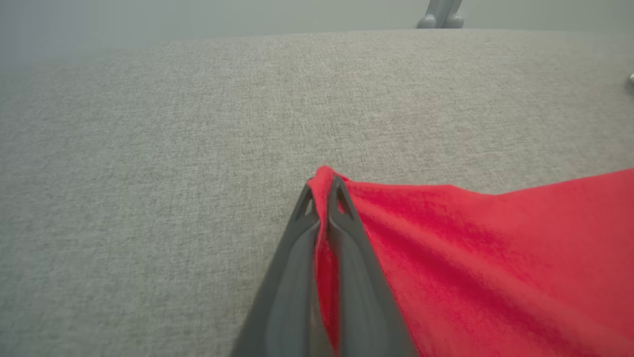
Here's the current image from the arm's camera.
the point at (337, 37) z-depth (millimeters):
205
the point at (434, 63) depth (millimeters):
181
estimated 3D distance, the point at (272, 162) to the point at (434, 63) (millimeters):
147
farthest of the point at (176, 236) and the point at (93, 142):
point at (93, 142)
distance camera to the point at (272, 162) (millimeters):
124
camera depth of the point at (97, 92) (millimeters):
160
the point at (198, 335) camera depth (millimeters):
83
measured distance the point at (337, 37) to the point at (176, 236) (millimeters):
191
